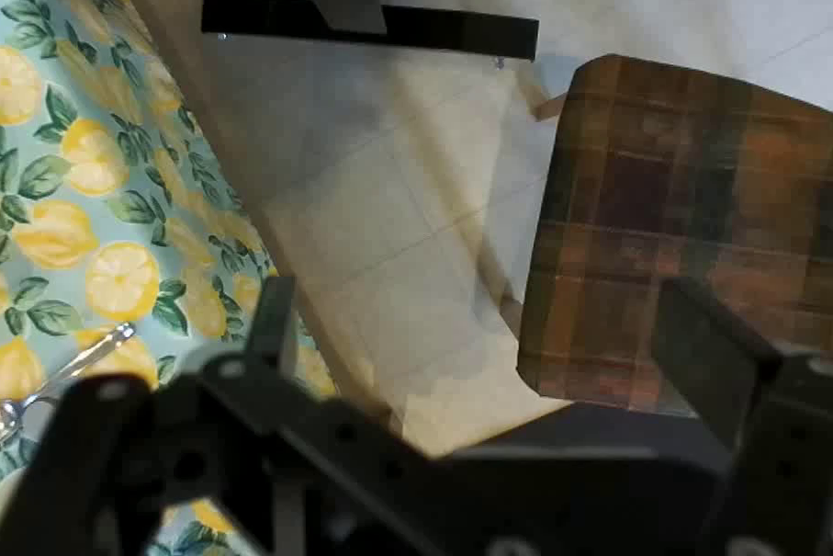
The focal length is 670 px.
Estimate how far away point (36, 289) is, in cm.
66.3
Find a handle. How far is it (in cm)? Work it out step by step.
Position in the image: (123, 332)
Endpoints: (22, 406), (132, 325)
Size in the image = sqrt((132 - 22)^2 + (406 - 325)^2) = 137 px
Actual size ≈ 14.1 cm
Depth = focal length * actual size / size in the image = 670 * 14.1 / 137 = 69.0 cm
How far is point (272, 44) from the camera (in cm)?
137.9
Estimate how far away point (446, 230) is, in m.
1.380
